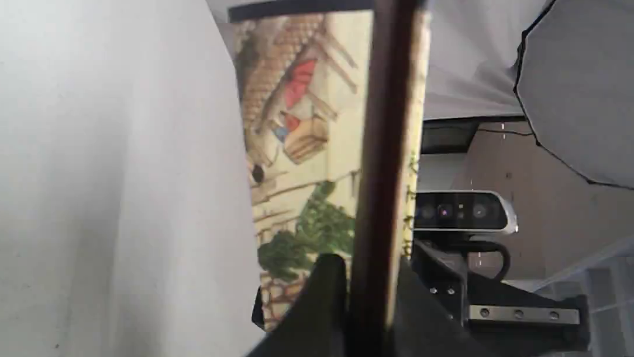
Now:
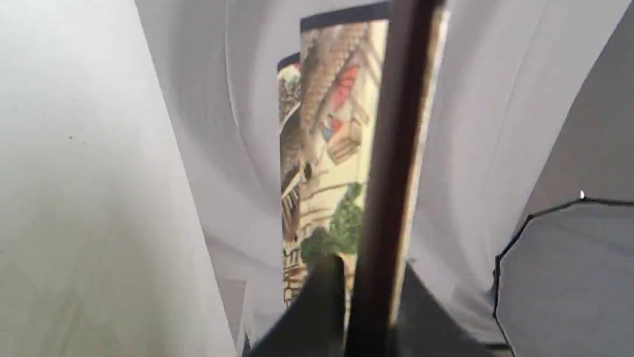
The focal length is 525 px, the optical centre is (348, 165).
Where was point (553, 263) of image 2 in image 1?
[582, 36]
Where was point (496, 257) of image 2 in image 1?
[523, 32]
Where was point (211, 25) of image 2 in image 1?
out of view
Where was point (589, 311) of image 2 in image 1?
[612, 84]
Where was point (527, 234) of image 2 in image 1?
[558, 7]
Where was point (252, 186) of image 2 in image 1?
out of view
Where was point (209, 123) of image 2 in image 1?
out of view
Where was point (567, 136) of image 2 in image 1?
out of view
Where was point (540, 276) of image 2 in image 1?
[566, 50]
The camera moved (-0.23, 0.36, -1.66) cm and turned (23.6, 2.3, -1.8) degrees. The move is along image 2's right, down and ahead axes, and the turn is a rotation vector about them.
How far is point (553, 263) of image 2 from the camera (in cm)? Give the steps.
In image 1: (582, 36)
Lens distortion: small
Corrected for the turn = (582, 36) rotated by (-23.6, -2.3, 1.8) degrees = (555, 263)
Parallax in x = 555 − 553 = 2 px, too small to triangulate
Estimated depth ≈ 215.1 cm
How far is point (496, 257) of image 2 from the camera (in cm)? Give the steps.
In image 1: (523, 32)
Lens distortion: small
Corrected for the turn = (523, 32) rotated by (-23.6, -2.3, 1.8) degrees = (498, 257)
Parallax in x = 498 − 496 = 2 px, too small to triangulate
Estimated depth ≈ 210.4 cm
